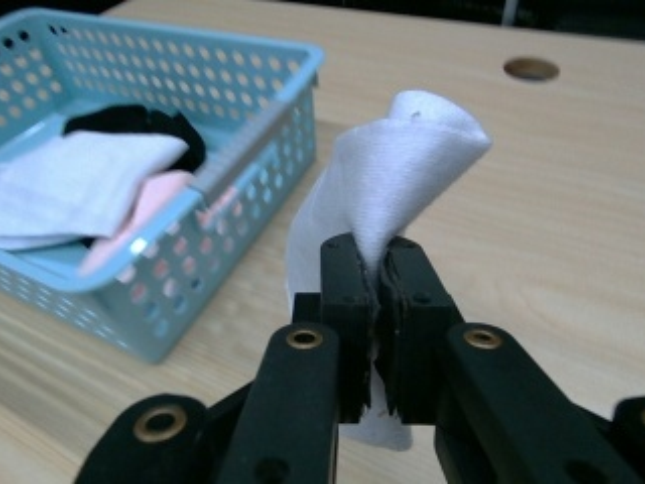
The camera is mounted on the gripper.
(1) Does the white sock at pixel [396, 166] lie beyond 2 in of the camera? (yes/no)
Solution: Yes.
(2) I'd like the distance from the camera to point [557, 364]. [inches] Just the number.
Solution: 8.4
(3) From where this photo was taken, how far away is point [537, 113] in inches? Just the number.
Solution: 13.9
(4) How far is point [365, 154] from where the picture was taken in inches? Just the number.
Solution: 4.4
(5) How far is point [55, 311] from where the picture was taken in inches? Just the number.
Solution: 9.5
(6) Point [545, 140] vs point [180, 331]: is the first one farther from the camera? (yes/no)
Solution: Yes.
